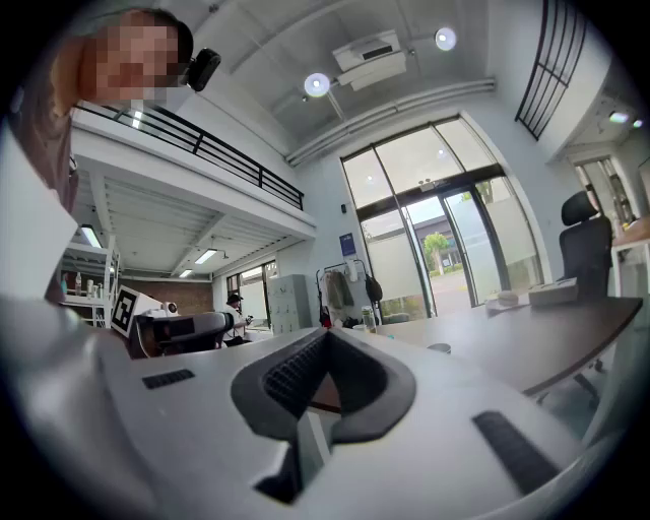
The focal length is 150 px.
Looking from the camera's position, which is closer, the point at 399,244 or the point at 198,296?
the point at 399,244

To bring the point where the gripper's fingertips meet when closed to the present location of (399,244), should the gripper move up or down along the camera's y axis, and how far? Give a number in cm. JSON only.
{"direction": "up", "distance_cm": 23.9}

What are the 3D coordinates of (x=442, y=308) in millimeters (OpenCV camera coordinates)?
(2131, 1020, 2357)

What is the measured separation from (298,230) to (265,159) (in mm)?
1895

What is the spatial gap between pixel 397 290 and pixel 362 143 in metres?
3.597

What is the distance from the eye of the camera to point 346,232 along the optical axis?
10.394 ft

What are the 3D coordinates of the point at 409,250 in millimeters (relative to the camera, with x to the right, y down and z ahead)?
(1620, -61, 2797)

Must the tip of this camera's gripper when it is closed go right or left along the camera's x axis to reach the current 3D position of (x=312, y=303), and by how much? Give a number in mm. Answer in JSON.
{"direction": "left", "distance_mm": 341}

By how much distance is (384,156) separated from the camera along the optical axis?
3206 mm

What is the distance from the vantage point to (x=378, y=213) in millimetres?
3190

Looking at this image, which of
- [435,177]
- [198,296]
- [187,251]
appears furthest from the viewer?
[198,296]

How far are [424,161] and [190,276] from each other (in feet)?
27.174

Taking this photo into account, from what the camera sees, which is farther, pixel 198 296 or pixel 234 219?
pixel 198 296

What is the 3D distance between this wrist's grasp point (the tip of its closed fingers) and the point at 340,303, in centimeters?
268.2

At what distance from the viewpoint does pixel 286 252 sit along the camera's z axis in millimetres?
3945

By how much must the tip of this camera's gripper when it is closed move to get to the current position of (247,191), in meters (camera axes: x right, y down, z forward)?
(-1.205, -0.990, 1.954)

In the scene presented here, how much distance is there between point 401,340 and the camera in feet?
2.080

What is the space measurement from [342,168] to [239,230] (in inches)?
113.14

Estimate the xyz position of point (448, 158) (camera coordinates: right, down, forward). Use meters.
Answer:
(2.587, -2.026, 2.444)

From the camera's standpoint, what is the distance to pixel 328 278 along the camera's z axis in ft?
9.133

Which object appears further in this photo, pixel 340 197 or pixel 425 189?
pixel 340 197

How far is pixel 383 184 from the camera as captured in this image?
3.168 m

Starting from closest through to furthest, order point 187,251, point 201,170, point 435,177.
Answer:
point 201,170 < point 435,177 < point 187,251

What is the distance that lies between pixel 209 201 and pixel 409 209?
3470 mm

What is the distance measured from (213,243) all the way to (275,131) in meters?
3.299

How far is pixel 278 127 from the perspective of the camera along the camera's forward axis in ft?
10.675

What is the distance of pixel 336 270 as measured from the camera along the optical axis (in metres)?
2.999
